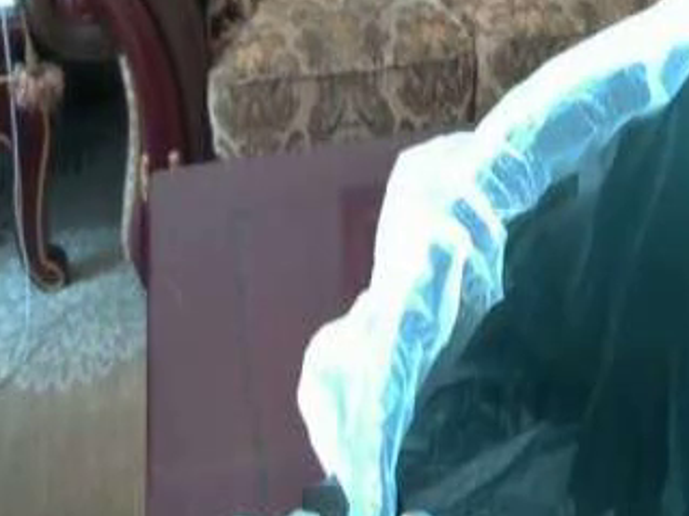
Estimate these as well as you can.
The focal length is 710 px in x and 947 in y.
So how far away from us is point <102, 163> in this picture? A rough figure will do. about 176 centimetres
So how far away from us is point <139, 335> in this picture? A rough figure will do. about 145 centimetres
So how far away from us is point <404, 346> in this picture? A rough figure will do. about 17 centimetres
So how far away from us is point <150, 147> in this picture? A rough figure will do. about 132 centimetres
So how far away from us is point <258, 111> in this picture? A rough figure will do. about 131 centimetres
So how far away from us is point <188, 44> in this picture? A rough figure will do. about 129 centimetres
